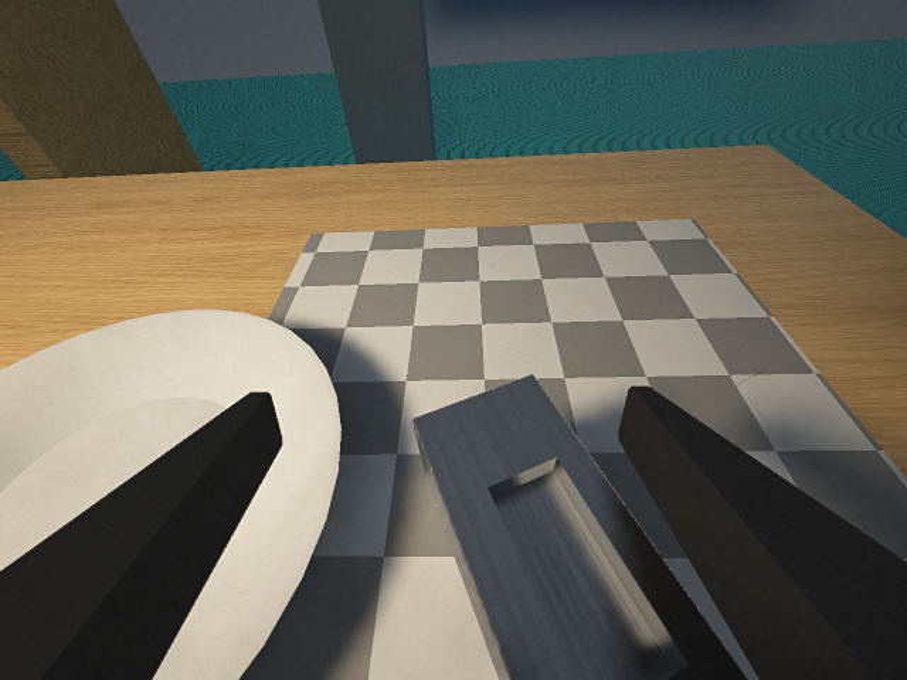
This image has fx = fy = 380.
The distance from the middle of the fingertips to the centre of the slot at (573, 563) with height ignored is 4.3 cm.
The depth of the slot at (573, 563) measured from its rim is 0.9 cm.
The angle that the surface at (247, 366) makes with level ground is 31 degrees.
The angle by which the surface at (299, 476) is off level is 31 degrees.
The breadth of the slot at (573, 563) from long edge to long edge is 2.1 cm.
